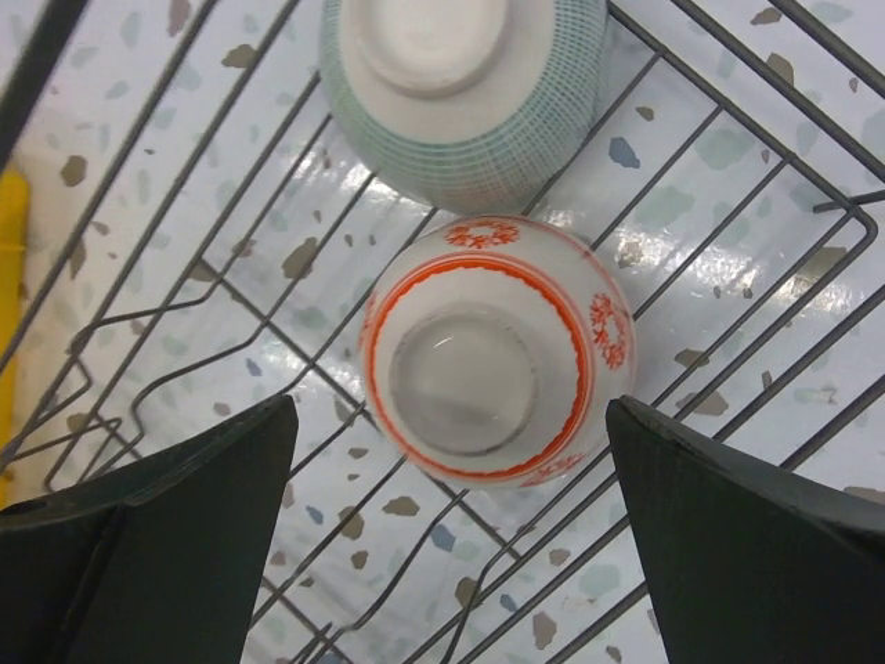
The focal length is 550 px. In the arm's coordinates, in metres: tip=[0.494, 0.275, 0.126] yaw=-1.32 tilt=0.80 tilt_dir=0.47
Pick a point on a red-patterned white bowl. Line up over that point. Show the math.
Red-patterned white bowl: pixel (495, 361)
Going straight down, the gripper lands at: (453, 400)
Offset right in the image ≈ 0.012 m
Offset up in the image ≈ 0.012 m
Image right, in the arm's axes = (cos(yaw), sin(yaw)) = (cos(-1.32), sin(-1.32)) = (0.248, -0.969)
Image up, in the arm's axes = (-sin(yaw), cos(yaw)) = (0.969, 0.248)
Move = offset right * image right + offset up * image up = 0.012 * (0.248, -0.969) + 0.012 * (0.969, 0.248) = (0.015, -0.009) m
Target = tip + move = (0.494, 0.275) + (0.015, -0.009) = (0.509, 0.266) m
Distance to move = sqrt(0.015^2 + (-0.009)^2) = 0.017 m
Lined up to begin with (within 0.02 m)? 0.017 < 0.02, so yes
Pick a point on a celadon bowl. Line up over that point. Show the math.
Celadon bowl: pixel (463, 89)
Going straight down, the gripper lands at: (453, 400)
Offset right in the image ≈ -0.003 m
Offset up in the image ≈ 0.095 m
Image right, in the arm's axes = (cos(yaw), sin(yaw)) = (cos(-1.32), sin(-1.32)) = (0.248, -0.969)
Image up, in the arm's axes = (-sin(yaw), cos(yaw)) = (0.969, 0.248)
Move = offset right * image right + offset up * image up = -0.003 * (0.248, -0.969) + 0.095 * (0.969, 0.248) = (0.091, 0.026) m
Target = tip + move = (0.494, 0.275) + (0.091, 0.026) = (0.585, 0.301) m
Distance to move = sqrt(0.091^2 + 0.026^2) = 0.095 m
Lined up to begin with (within 0.02 m)? 0.095 >= 0.02, so no
